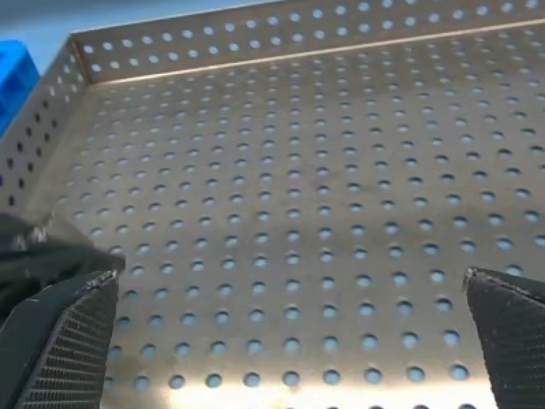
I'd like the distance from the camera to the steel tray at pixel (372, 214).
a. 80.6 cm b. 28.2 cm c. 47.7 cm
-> b
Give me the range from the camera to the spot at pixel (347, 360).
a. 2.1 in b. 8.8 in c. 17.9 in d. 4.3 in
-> b
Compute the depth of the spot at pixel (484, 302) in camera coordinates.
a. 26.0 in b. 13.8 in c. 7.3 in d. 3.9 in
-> d
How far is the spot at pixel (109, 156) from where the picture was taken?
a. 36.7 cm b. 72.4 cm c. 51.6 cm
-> a
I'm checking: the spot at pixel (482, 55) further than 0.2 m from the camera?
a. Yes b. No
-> a
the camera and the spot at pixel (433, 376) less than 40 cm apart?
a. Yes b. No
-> a
